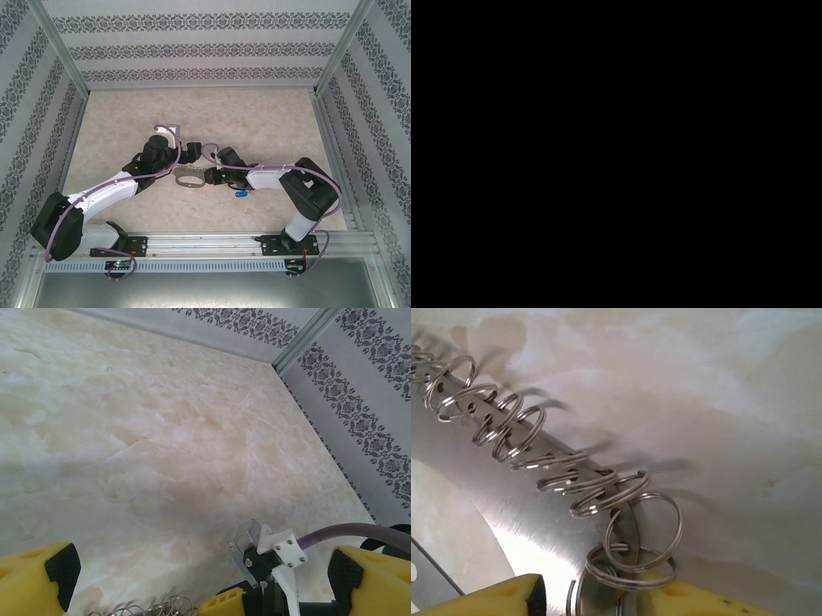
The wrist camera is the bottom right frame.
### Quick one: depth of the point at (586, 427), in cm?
10.7cm

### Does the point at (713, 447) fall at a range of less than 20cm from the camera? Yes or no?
yes

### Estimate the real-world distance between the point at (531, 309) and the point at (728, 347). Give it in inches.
2.7in

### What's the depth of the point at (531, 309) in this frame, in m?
0.120m

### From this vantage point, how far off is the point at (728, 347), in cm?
9.4cm

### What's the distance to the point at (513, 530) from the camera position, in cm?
11.4cm

